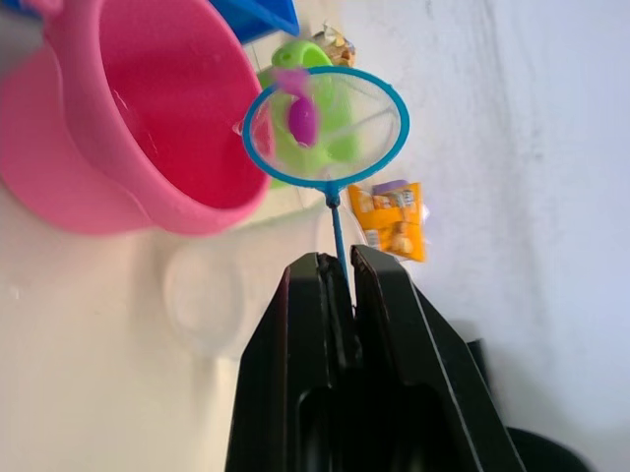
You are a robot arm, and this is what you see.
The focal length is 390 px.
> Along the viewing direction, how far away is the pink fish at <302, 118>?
7 in.
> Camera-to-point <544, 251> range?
31 in.
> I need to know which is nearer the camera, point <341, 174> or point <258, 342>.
Point <258, 342>.
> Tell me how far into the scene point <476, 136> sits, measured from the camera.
31 in.
